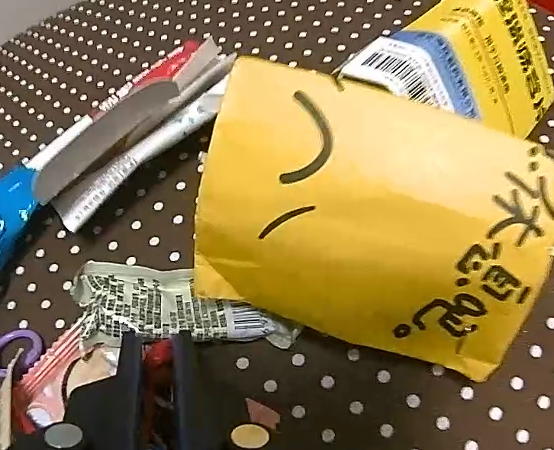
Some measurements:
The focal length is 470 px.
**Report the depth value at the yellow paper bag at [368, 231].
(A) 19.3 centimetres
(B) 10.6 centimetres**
B

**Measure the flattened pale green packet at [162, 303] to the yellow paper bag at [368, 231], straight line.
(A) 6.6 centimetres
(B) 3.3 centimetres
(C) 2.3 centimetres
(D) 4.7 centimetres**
A

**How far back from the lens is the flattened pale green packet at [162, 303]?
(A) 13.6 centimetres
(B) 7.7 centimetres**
A

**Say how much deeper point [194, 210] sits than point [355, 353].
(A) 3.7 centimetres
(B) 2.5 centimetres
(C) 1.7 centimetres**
A

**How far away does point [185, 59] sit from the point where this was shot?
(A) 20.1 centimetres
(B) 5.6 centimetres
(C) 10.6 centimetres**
A

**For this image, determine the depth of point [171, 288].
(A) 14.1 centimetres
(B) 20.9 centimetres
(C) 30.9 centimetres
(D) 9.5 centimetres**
A

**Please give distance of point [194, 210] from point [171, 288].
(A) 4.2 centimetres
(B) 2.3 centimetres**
A

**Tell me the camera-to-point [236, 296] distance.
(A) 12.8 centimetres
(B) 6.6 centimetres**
A

